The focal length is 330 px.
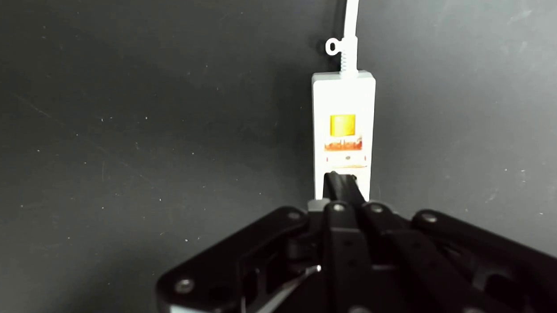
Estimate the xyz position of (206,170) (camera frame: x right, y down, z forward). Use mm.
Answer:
(-76, 14, 346)

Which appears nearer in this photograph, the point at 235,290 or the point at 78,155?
the point at 235,290

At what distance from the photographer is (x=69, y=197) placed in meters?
0.372

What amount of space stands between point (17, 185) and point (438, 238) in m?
0.434

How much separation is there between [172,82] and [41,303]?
382 millimetres

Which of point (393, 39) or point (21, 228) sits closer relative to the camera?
point (393, 39)

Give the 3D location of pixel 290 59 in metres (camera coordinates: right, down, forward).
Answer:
(0.011, -0.087, 0.292)

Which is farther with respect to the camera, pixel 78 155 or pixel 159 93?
pixel 78 155

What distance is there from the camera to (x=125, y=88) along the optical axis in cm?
31.3

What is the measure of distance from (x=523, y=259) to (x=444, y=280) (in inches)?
1.43

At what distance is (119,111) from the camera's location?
0.324 meters

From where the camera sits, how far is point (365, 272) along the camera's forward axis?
84 millimetres

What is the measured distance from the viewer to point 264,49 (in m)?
0.290

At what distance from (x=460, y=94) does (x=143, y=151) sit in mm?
315

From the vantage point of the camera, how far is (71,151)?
1.136 ft

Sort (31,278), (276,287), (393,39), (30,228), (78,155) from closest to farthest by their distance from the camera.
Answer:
1. (276,287)
2. (393,39)
3. (78,155)
4. (30,228)
5. (31,278)

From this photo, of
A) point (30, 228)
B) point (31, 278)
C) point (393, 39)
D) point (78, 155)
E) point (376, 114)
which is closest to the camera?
point (393, 39)

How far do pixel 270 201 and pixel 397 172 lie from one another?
0.137 m

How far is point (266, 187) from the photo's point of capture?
350 mm

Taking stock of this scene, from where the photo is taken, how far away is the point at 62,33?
0.972ft

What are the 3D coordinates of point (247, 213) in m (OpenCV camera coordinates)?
(-0.034, 0.064, 0.366)

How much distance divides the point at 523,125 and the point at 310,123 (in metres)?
0.201

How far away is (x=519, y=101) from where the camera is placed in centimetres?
29.5
